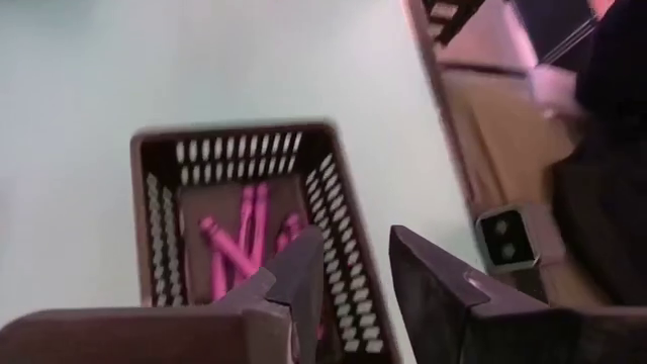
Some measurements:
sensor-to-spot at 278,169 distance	224 millimetres
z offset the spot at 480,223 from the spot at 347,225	72 millimetres
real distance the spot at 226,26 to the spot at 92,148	141 millimetres
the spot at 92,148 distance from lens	202 millimetres
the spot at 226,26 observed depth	268 millimetres
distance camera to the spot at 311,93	272 millimetres
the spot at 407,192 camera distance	263 millimetres
